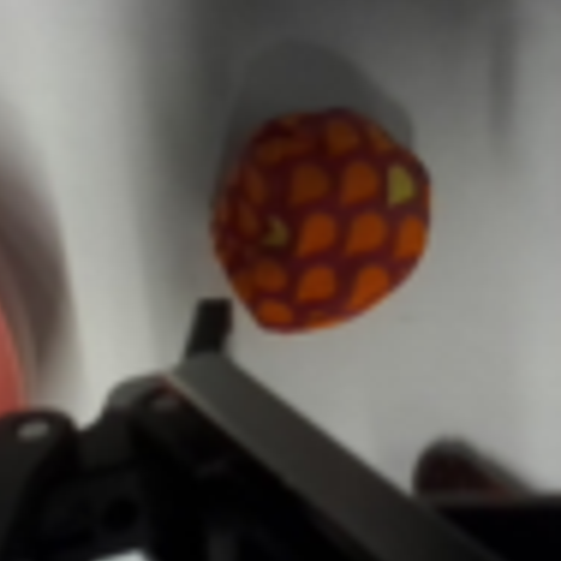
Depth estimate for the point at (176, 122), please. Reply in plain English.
Measured from the camera, the point at (176, 122) is 23.4 cm away.
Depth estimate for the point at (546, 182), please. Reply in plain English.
Measured from the camera, the point at (546, 182) is 24.6 cm away.
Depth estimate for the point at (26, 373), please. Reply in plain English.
Measured from the camera, the point at (26, 373) is 20.2 cm away.
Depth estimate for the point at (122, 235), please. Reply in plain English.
Measured from the camera, the point at (122, 235) is 24.6 cm away.
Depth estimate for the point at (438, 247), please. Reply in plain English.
Measured from the camera, the point at (438, 247) is 25.2 cm away.
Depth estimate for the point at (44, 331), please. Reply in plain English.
Measured from the camera, the point at (44, 331) is 25.8 cm away.
